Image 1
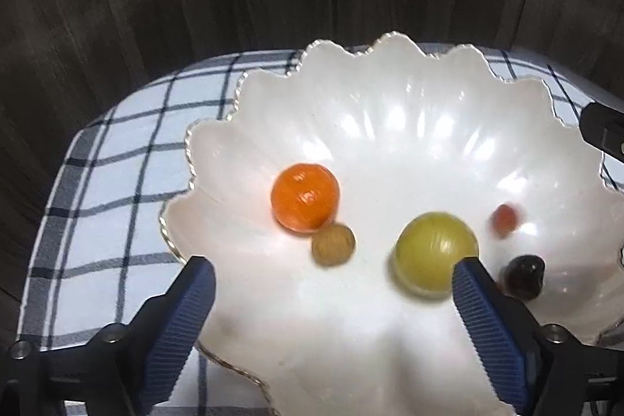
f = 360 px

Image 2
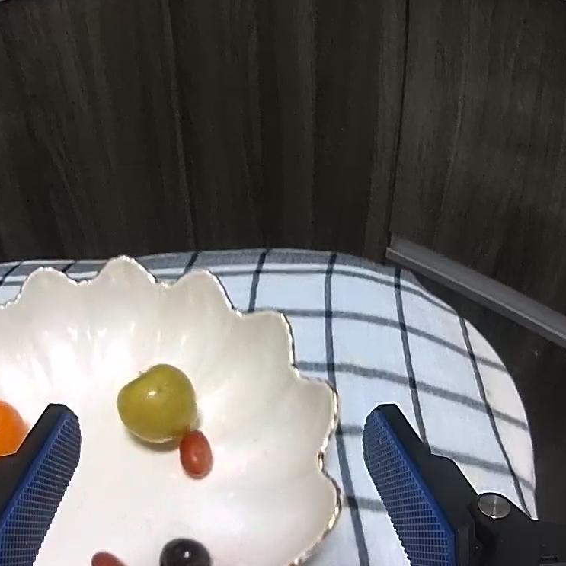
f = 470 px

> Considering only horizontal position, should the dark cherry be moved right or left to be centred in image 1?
Left
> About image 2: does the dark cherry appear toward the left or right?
Left
